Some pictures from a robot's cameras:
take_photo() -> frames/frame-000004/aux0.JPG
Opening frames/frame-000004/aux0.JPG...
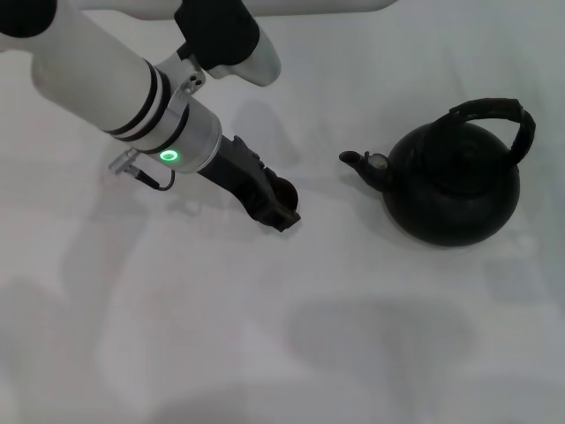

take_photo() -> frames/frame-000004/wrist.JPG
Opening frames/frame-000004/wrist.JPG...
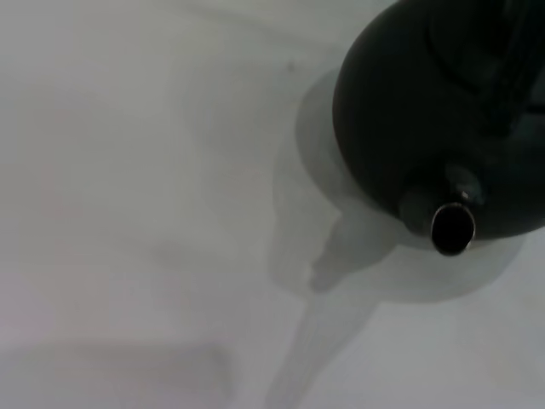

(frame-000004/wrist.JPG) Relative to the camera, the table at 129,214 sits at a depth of twenty-five centimetres.
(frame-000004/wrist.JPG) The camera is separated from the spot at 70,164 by twenty-seven centimetres.
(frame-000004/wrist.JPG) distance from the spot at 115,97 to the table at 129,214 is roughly seven centimetres
